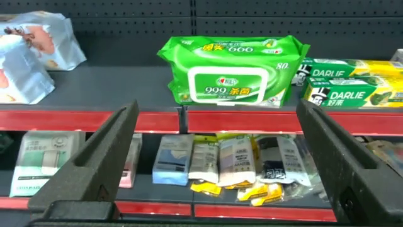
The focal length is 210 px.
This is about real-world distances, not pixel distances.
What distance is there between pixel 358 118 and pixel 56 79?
607mm

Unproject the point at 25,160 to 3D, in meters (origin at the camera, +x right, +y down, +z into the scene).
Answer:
(-0.592, 0.158, 0.696)

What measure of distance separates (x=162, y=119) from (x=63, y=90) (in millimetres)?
224

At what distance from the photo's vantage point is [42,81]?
40.8 centimetres

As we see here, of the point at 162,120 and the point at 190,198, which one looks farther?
the point at 190,198

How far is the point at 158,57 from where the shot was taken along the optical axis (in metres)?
0.499

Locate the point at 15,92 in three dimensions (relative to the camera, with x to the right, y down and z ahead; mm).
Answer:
(-336, -40, 374)

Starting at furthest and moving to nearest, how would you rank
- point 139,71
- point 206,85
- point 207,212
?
point 207,212
point 139,71
point 206,85

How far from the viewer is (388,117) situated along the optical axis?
36.2 cm

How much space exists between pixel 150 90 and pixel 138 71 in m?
0.080

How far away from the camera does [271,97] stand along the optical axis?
347 millimetres

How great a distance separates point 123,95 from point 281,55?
0.297 meters

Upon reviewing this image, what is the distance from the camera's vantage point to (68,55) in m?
0.460

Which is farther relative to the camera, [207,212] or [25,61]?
[207,212]

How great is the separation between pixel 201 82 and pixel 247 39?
0.343ft

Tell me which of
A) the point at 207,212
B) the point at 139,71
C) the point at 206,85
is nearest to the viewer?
the point at 206,85

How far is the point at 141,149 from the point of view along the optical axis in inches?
32.16

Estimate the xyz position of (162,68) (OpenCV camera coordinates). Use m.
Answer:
(-0.086, -0.103, 0.468)

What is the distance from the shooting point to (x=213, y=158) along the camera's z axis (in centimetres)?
74.2

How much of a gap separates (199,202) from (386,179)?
68.2cm

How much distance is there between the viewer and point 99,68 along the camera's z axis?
1.553 ft

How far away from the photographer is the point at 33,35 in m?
0.413

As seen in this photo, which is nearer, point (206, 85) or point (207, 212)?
point (206, 85)
